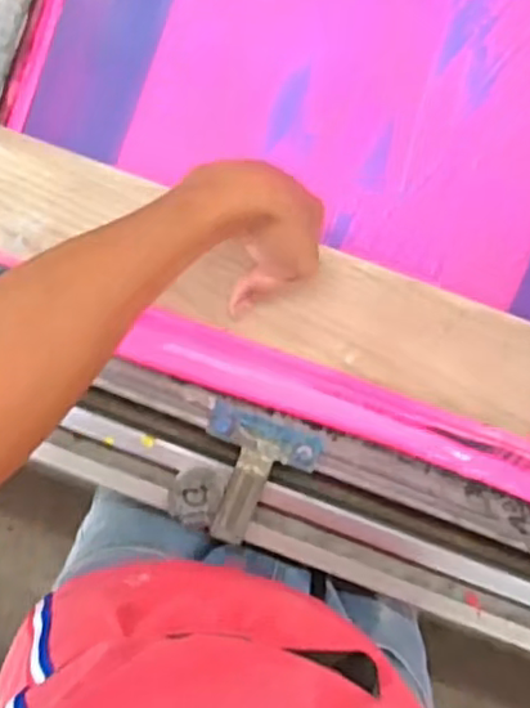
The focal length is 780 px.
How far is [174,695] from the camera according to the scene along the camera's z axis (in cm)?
39.3

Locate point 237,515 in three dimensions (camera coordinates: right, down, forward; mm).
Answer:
(-20, 118, 585)

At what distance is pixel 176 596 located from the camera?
54.9 centimetres

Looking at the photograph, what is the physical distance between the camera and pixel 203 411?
0.589 metres

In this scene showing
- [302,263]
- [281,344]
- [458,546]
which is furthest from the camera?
[458,546]

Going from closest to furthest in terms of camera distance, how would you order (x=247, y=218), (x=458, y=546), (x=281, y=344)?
(x=247, y=218) → (x=281, y=344) → (x=458, y=546)

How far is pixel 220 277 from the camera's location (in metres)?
0.530

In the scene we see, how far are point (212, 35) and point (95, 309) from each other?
0.272 metres

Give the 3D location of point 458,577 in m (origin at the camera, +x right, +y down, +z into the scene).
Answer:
(0.151, 0.173, 0.626)

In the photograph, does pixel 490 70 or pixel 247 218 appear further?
pixel 490 70

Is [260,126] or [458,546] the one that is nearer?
[260,126]

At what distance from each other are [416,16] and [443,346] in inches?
9.31

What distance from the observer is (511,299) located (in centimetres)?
57.4

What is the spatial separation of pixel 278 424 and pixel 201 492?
7.8 cm

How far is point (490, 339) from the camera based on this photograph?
0.537 m

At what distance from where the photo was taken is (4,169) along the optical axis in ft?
1.659

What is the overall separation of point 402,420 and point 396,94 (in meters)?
0.236

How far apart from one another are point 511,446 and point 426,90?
0.868 ft

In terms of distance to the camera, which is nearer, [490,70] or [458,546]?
[490,70]

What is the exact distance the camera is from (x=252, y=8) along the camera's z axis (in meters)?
0.546

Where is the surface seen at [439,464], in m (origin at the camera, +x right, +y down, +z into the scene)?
(0.127, 0.080, 0.579)

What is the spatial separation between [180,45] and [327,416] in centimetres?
29.4

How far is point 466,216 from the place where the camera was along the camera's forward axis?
572 mm
